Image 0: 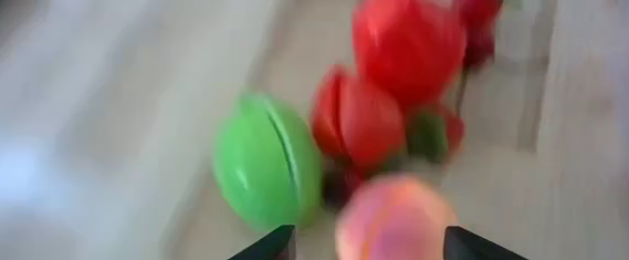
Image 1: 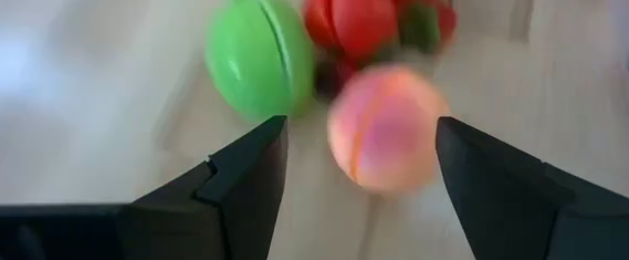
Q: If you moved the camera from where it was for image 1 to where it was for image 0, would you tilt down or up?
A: up
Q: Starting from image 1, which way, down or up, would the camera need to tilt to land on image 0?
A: up
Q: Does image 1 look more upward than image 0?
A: no
